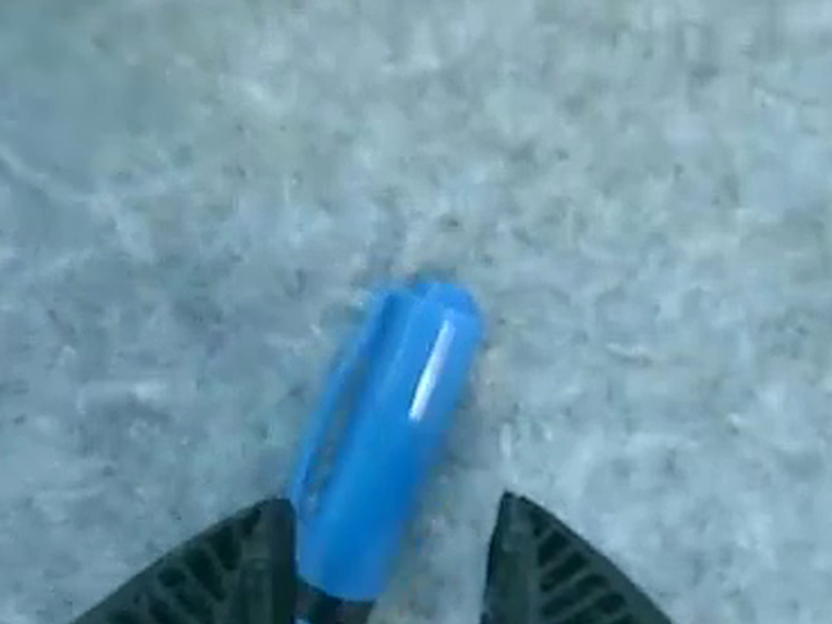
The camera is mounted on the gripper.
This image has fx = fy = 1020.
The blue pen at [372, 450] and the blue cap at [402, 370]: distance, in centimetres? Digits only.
1.1

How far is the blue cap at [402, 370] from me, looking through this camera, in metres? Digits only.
0.128

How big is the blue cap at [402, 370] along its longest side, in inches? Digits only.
1.6

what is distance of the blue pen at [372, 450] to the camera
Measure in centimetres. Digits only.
12.9

